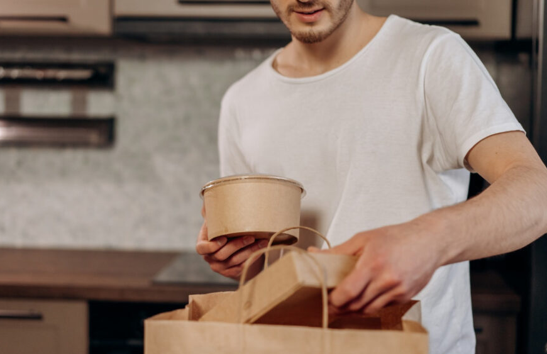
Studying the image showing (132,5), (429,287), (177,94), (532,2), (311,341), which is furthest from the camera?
(177,94)

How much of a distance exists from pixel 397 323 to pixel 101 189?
1.66m

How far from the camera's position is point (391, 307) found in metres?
0.69

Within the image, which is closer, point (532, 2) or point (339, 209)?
point (339, 209)

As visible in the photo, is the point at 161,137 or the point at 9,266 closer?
the point at 9,266

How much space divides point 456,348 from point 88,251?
142 cm

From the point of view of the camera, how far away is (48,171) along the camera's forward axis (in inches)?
84.6

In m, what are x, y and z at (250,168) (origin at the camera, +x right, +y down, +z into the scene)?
(-0.05, -0.02, 1.24)

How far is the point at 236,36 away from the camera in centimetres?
177

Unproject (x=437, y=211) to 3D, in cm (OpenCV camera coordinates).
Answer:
(17, 4, 63)

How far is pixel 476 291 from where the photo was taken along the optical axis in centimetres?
155

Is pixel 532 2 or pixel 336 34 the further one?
pixel 532 2

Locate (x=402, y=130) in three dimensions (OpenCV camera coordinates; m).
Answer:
(0.23, -0.08, 1.05)

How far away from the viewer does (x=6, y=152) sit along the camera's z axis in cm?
215

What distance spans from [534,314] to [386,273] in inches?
42.3

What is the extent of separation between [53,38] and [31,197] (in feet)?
1.90

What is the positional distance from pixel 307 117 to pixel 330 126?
54 millimetres

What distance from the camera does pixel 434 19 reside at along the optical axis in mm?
1683

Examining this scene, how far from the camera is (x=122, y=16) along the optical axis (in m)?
1.80

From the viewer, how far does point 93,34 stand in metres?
1.83

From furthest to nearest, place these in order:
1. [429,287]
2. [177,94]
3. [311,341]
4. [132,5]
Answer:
1. [177,94]
2. [132,5]
3. [429,287]
4. [311,341]

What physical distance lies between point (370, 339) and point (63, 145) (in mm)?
1813

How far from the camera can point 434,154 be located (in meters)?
1.03
